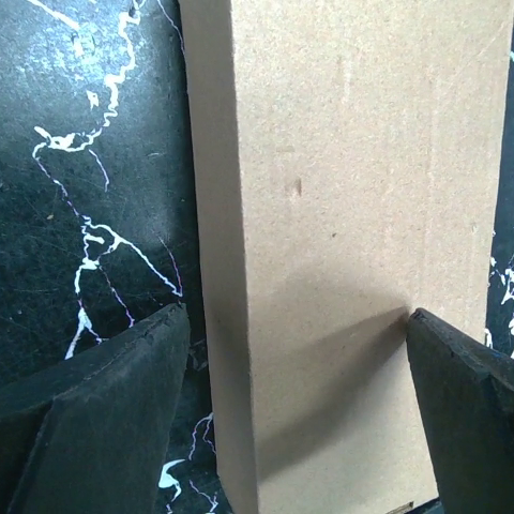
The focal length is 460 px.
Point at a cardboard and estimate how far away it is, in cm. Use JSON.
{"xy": [347, 90], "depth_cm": 12.1}
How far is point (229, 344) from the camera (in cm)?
13.8
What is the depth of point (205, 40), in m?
0.121
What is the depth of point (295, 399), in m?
0.137
